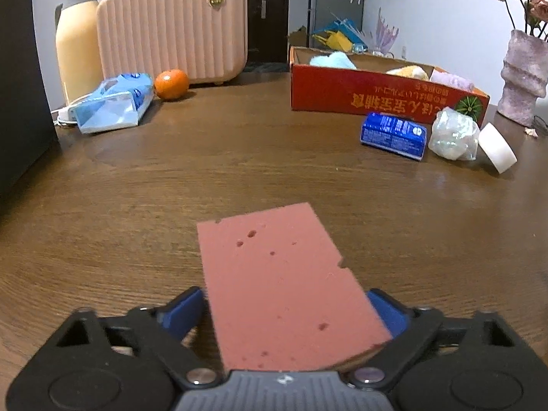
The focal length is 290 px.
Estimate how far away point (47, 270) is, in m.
0.165
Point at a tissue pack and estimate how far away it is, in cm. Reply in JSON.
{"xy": [385, 132], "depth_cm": 29.6}
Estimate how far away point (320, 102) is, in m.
0.387
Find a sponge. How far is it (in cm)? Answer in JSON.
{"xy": [287, 309], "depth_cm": 12.0}
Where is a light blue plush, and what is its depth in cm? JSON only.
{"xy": [338, 59], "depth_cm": 36.2}
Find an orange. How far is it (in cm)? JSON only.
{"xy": [171, 84], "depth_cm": 42.6}
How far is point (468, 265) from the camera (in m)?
0.184
